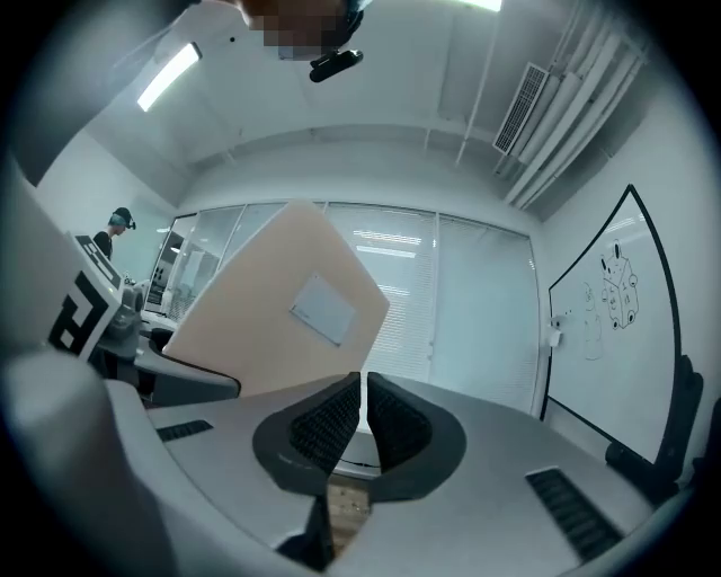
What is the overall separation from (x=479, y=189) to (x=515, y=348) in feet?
5.250

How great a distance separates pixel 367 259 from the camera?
1372 millimetres

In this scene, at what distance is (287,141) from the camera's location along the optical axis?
1.838 m

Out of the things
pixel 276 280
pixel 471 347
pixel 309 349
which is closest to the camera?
pixel 276 280

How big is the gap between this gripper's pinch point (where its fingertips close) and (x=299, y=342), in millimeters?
99

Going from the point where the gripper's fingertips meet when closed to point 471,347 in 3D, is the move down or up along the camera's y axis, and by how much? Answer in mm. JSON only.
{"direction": "down", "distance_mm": 383}

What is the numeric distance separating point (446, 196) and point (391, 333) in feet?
4.607

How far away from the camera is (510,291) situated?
1.195 metres

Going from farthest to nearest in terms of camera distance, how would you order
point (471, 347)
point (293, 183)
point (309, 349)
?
point (293, 183), point (471, 347), point (309, 349)

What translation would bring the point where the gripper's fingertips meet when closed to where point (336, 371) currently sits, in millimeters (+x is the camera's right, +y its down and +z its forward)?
(-29, 59, 112)

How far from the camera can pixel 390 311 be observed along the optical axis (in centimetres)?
124.9

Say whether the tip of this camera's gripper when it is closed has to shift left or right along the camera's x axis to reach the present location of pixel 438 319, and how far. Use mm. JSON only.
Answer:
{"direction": "right", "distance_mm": 575}

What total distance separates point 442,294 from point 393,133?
6.589 ft

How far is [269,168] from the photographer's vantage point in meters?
1.811

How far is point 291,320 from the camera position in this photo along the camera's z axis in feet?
0.573

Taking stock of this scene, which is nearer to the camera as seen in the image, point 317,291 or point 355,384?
point 355,384

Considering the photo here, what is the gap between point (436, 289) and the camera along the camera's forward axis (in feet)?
4.136

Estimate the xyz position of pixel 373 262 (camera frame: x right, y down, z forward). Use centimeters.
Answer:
(8.7, -22.7, 136.4)

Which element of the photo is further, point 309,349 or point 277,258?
point 309,349

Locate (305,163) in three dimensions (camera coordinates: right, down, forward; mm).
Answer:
(-697, -1546, 1745)

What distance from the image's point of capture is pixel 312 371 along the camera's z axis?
7.54 inches

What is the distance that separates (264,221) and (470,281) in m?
2.057

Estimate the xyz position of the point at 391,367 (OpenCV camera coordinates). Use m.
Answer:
(0.205, 0.558, 1.143)

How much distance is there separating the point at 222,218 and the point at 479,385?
318.3 cm

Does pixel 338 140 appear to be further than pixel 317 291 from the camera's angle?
Yes

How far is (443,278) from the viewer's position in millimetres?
1278

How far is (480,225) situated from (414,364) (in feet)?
4.586
